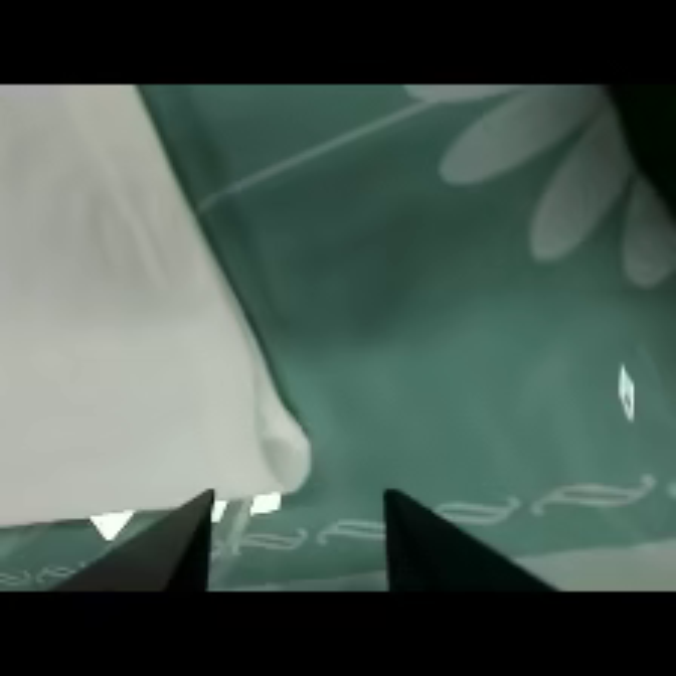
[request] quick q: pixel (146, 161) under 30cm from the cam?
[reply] Yes
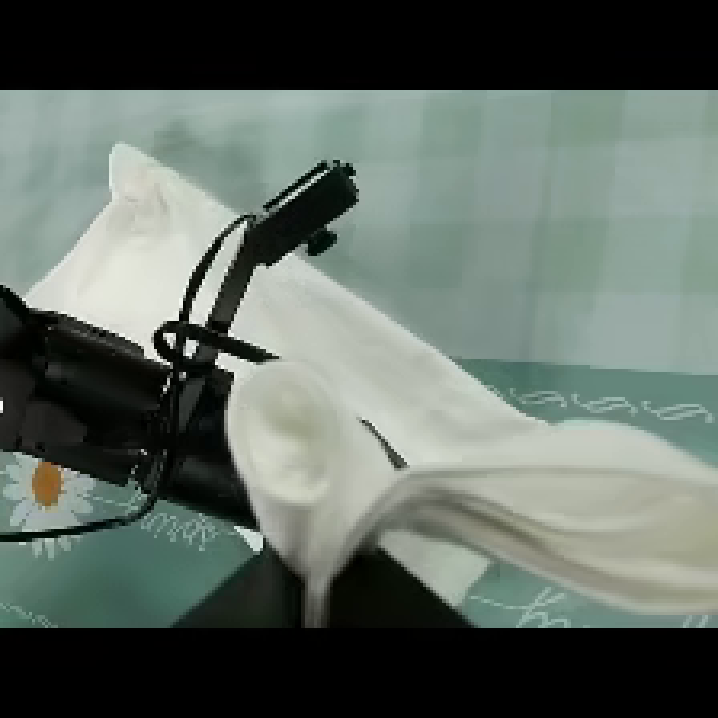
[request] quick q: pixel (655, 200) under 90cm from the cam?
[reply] Yes
